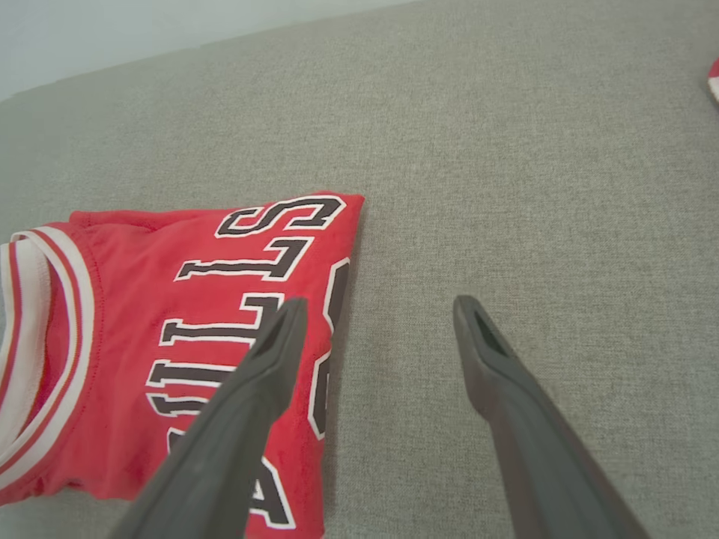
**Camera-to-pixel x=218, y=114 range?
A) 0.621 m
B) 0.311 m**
B) 0.311 m

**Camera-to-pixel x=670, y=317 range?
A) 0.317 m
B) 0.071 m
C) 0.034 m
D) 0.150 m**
D) 0.150 m

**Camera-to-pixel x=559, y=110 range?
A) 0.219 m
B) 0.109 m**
A) 0.219 m

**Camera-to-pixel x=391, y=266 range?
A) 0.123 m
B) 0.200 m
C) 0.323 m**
B) 0.200 m

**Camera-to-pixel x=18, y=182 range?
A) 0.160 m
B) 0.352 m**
B) 0.352 m

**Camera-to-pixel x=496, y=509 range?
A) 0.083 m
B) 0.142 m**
B) 0.142 m

